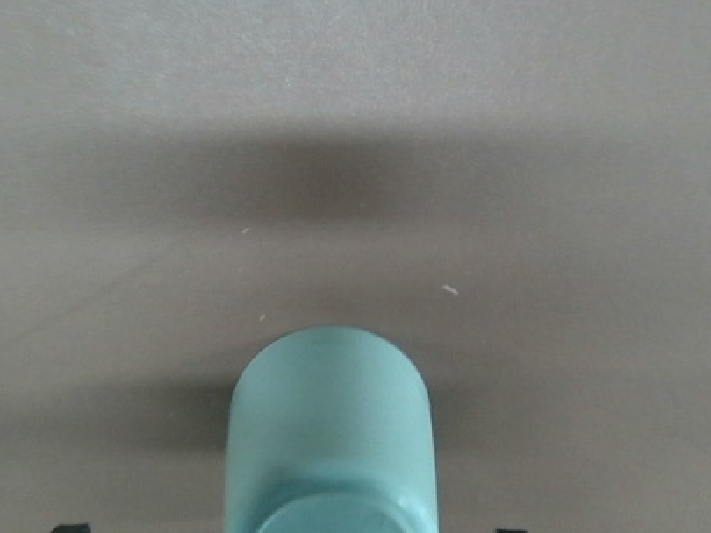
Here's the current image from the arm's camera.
Please report the distance between the lens and the spot at pixel column 206, row 165. Use centimetres. Round it.
=> 23 centimetres
Please report the distance between the lens and the spot at pixel column 653, row 430. Use centimetres. Round it.
=> 26 centimetres
Please report the distance between the lens and the spot at pixel column 425, row 0. Use centimetres. Round it.
=> 22 centimetres
Please report the distance between the lens and the spot at pixel column 660, row 14. Use centimetres. Round it.
=> 23 centimetres
Please report the distance between the lens and the spot at pixel column 504, row 242. Use centimetres. Round it.
=> 24 centimetres
